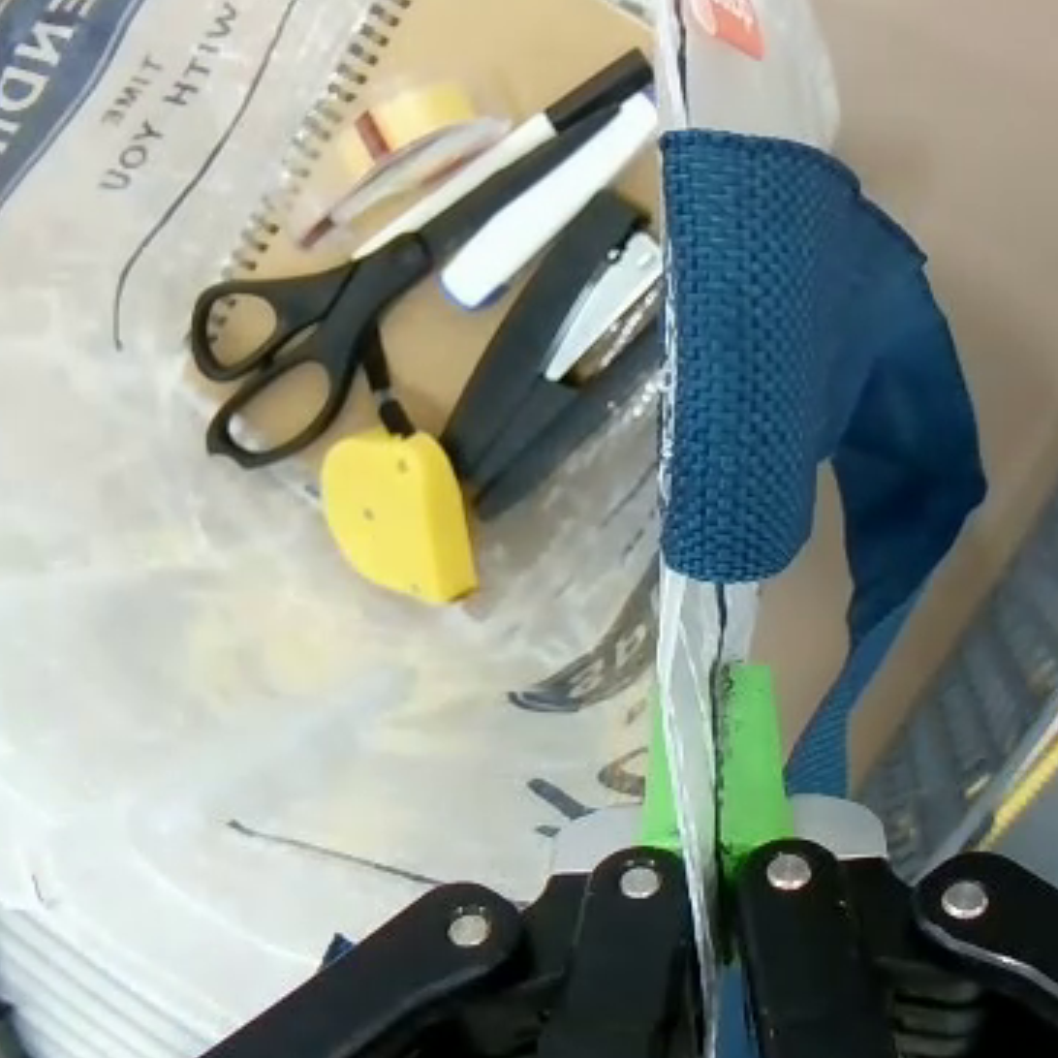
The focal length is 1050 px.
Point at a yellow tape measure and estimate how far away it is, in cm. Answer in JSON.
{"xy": [405, 515], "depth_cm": 35.3}
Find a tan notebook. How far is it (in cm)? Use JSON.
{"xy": [454, 39], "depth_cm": 36.9}
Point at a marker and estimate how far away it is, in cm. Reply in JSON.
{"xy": [547, 187], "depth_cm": 33.9}
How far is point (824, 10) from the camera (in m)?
0.347
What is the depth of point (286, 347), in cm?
39.4
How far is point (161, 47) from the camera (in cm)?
38.7
